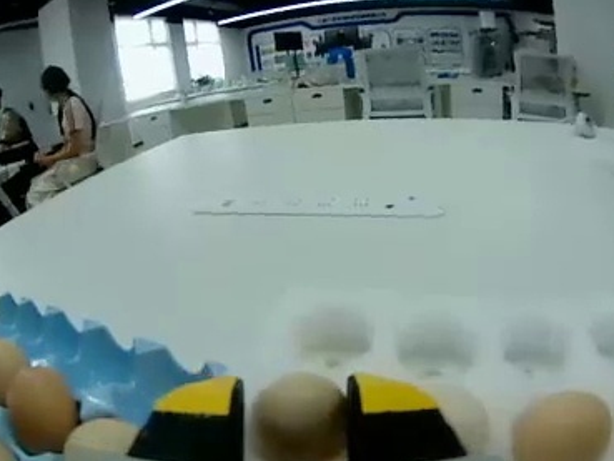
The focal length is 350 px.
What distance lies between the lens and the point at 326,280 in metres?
0.270

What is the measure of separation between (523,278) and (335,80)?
2.594 metres

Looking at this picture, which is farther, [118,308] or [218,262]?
[218,262]

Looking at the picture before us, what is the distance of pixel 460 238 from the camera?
299mm

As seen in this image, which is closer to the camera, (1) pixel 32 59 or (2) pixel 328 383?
(2) pixel 328 383

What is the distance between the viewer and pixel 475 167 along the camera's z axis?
0.468 meters

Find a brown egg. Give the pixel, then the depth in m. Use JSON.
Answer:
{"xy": [300, 420], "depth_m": 0.103}

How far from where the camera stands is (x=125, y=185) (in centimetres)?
60.2

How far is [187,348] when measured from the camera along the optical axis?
0.702 ft

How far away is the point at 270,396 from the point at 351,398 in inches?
1.11

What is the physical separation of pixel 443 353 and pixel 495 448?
0.057 metres

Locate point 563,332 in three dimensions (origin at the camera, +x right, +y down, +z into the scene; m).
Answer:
(0.131, 0.053, 0.139)

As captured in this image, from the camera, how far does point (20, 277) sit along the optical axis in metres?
0.316

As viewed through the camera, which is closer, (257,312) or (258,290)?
(257,312)

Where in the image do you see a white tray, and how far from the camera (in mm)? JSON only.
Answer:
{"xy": [431, 342], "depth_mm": 156}

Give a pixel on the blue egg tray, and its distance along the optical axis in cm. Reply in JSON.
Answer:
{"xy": [100, 365], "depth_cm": 16.9}

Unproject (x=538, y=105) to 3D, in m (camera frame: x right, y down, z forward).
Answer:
(1.653, -0.861, 1.973)

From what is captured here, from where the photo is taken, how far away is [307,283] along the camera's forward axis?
27.0cm

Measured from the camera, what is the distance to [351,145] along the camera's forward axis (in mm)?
644

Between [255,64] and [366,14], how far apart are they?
2.307 meters
